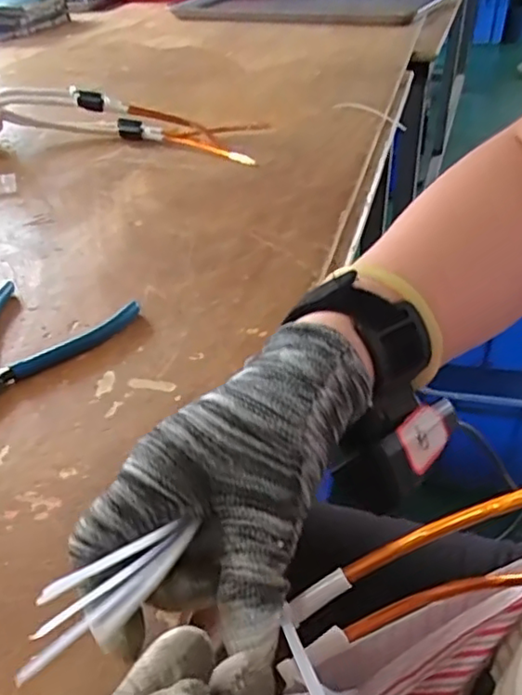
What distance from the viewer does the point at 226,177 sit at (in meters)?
0.658

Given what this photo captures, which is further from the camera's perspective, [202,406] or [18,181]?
[18,181]

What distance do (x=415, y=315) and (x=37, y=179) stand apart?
0.538 m

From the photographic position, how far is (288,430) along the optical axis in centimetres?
23.2

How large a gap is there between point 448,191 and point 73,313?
28.1 centimetres

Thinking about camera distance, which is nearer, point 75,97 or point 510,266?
point 510,266

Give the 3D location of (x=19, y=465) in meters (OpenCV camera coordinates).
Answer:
(-0.138, 0.067, 0.342)

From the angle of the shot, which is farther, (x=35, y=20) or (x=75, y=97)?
(x=35, y=20)

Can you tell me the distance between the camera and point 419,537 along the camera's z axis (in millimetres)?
224

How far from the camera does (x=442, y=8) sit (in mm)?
1357

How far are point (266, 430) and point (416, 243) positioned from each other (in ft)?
0.430

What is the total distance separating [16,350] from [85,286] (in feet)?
0.296

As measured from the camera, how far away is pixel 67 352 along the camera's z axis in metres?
0.416

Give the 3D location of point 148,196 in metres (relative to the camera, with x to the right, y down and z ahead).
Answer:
(-0.117, -0.155, 0.635)

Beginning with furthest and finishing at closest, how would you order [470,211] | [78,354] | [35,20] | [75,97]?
[35,20] > [75,97] > [78,354] > [470,211]

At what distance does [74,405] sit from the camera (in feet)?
1.252

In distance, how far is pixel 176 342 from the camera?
0.430 m

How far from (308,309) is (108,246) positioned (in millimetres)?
322

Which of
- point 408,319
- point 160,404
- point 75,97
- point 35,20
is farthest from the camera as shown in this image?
point 35,20

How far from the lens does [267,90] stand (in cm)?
91.2

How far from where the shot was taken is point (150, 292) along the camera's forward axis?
0.481 m

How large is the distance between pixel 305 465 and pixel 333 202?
416mm

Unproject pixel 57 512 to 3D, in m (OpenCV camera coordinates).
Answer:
(-0.107, 0.087, 0.315)
